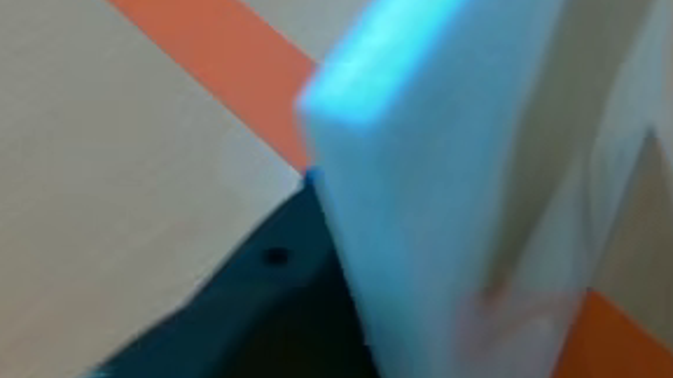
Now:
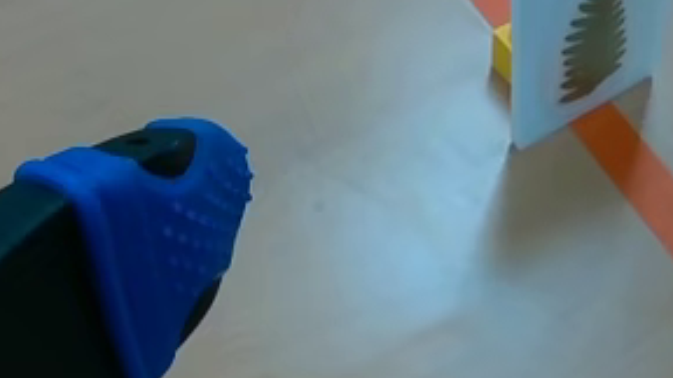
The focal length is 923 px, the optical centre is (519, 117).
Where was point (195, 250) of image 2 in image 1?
on the gripper
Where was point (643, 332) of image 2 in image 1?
out of view
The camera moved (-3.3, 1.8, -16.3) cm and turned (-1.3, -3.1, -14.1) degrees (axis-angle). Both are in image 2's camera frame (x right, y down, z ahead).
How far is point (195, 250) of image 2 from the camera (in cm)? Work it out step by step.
In image 1: it moves with the camera, so can't triangulate
Estimated depth ≈ 9.8 cm
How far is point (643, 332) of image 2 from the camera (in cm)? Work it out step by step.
In image 1: out of view, so can't triangulate
Estimated depth ≈ 28.5 cm
